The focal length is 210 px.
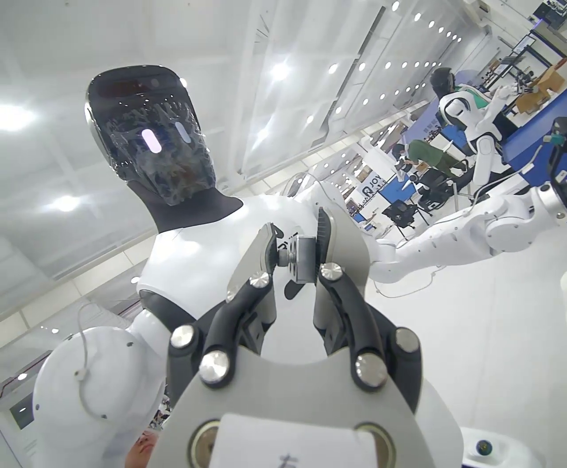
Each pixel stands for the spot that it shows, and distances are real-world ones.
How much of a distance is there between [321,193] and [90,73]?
4.275 m

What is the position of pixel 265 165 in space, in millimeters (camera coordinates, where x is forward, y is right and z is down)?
(6616, -797, -1823)

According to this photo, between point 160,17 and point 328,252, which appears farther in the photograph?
point 160,17

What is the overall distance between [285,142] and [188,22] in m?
3.687

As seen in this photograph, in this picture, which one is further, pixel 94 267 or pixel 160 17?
pixel 94 267

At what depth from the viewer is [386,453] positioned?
0.043 metres

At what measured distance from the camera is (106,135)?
282 mm

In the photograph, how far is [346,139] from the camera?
306.65 inches

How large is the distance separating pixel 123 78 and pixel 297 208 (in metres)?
0.326

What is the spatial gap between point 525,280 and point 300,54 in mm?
5421

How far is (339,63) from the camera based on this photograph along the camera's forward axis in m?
5.372

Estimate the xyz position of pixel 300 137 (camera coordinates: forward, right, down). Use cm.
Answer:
(665.4, 29.0, -269.3)

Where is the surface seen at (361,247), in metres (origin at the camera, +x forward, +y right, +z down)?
(0.103, 0.034, 0.012)

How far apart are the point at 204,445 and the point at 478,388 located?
161.6 cm

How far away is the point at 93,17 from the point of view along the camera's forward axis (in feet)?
7.737

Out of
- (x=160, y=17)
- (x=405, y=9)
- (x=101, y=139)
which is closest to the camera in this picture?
(x=101, y=139)

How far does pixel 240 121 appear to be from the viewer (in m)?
4.872

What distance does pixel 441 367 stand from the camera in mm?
1297

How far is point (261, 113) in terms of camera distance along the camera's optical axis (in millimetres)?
5131

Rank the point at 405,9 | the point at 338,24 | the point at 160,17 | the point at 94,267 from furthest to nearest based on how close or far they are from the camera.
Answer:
1. the point at 405,9
2. the point at 338,24
3. the point at 94,267
4. the point at 160,17

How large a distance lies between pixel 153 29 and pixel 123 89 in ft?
13.657

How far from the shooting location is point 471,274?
5.793 ft

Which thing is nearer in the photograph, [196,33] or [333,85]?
[196,33]
